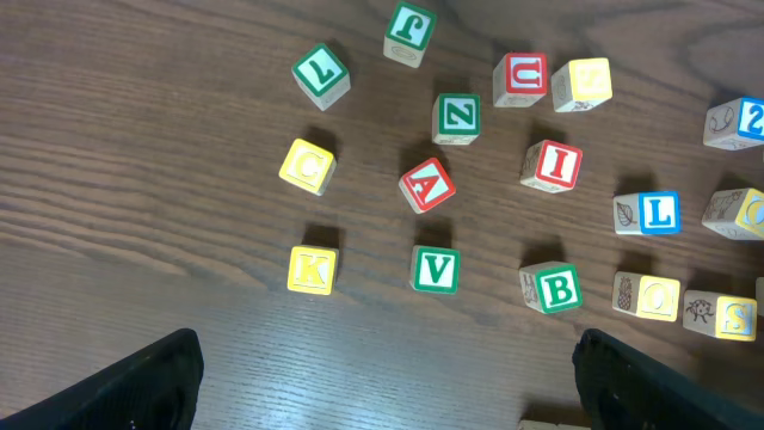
**Question:** how far to the wooden block @ [412, 23] from gripper tips in each direction
[A] 2.0 cm to the left / 7.4 cm down / 23.7 cm forward
[B] 2.0 cm to the right / 7.4 cm up / 23.7 cm forward
[C] 2.0 cm to the left / 7.4 cm up / 23.7 cm forward
[D] 2.0 cm to the right / 7.4 cm down / 23.7 cm forward
**Answer:** B

**Question:** How far ahead of your fingertips is the wooden cube @ [646, 294], counting only the way the gripper faces?
[A] 29.2 cm
[B] 15.1 cm
[C] 56.6 cm
**Answer:** B

**Question:** Left or right: which way must the jaws travel to line up with the wooden cube @ [646, 294]?
[A] right
[B] left
**Answer:** A

